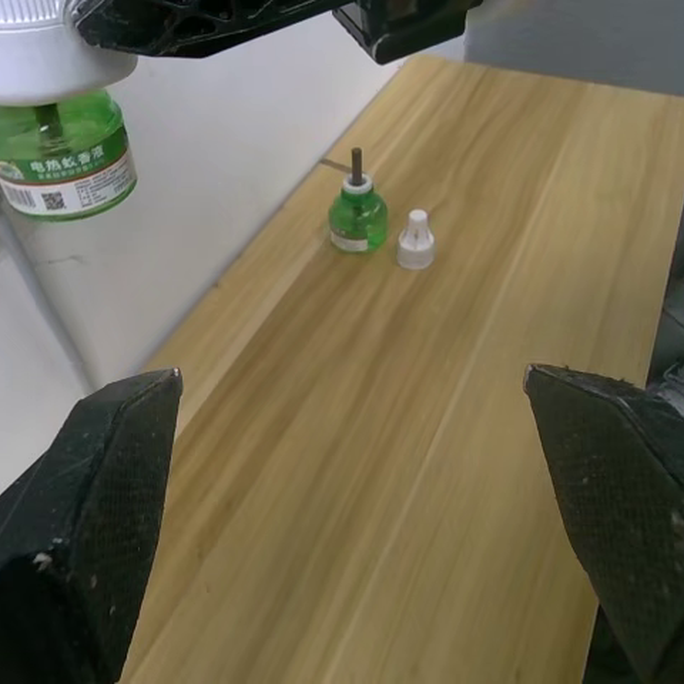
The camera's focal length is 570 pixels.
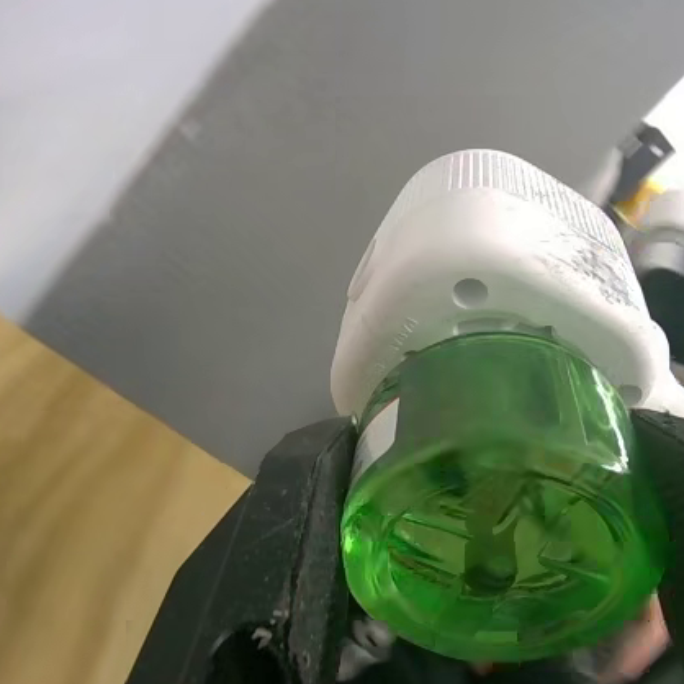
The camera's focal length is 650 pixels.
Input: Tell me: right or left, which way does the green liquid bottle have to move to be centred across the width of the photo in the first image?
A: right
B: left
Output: A
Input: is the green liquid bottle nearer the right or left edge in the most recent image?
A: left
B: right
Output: B
